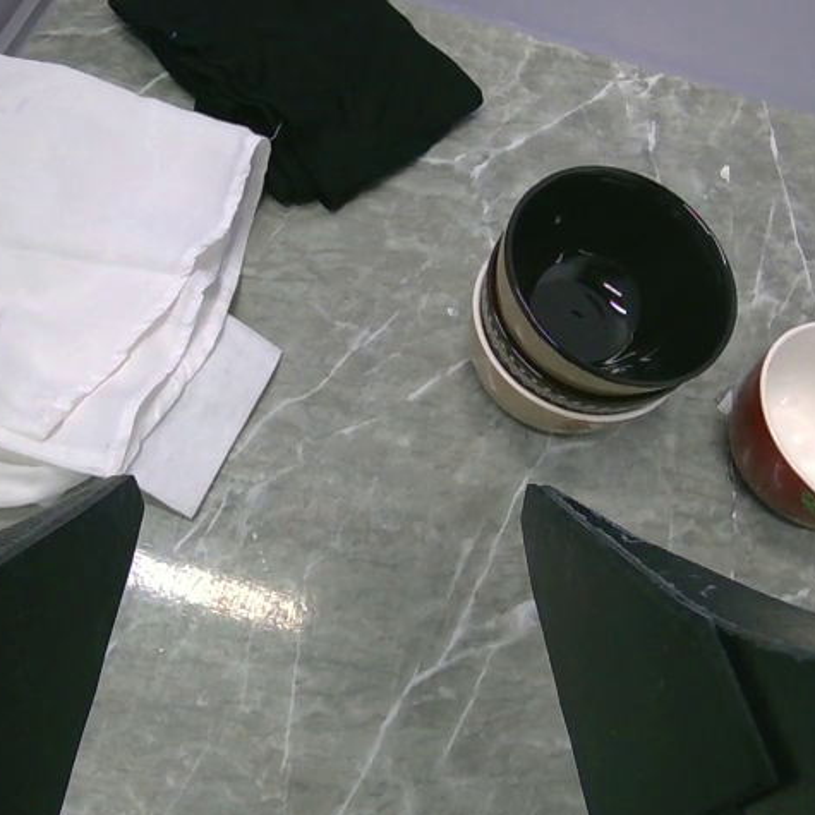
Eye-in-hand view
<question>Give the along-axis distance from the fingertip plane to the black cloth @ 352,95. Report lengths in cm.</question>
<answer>36.3 cm</answer>
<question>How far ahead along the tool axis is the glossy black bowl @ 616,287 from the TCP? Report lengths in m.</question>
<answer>0.189 m</answer>
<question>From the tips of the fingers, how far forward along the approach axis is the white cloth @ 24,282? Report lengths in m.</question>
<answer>0.194 m</answer>
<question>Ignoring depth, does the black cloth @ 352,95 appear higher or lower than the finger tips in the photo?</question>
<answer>higher</answer>
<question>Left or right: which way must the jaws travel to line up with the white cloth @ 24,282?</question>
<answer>left</answer>
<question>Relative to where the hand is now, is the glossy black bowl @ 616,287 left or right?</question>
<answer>right</answer>
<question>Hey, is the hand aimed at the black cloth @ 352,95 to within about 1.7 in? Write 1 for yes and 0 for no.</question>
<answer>0</answer>
